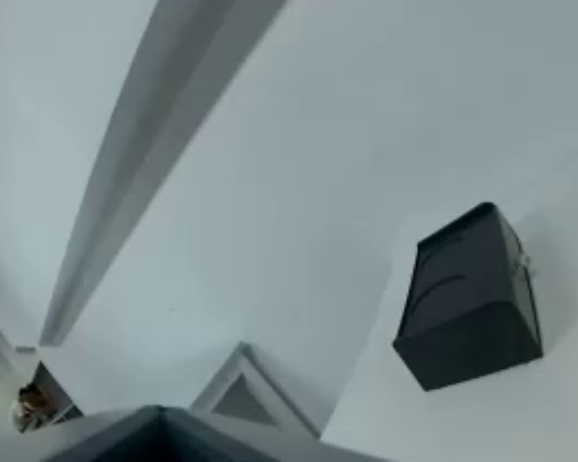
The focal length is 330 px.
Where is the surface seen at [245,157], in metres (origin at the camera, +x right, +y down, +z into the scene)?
(-0.097, -0.172, 0.767)

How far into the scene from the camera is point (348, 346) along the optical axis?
89.2 cm

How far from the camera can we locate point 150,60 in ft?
2.051

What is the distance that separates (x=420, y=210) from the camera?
67.8 centimetres

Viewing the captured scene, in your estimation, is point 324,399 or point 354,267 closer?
point 354,267

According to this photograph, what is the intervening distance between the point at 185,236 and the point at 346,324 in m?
0.514

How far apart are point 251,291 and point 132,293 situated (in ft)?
1.953

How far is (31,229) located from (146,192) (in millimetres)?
690

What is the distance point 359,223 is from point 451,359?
419mm

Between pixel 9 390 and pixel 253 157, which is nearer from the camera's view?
pixel 253 157

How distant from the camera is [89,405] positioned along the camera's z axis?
2212 millimetres

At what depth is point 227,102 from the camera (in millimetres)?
718

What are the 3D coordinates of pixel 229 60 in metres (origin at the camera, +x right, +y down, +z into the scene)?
(-0.108, -0.367, 0.669)

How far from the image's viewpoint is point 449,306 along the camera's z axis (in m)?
0.358

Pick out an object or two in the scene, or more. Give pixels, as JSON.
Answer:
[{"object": "box", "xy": [471, 298]}]

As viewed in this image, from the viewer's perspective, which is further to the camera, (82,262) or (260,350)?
(82,262)

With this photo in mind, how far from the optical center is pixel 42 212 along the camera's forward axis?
101.1 centimetres

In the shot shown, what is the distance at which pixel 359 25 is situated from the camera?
56.1 cm
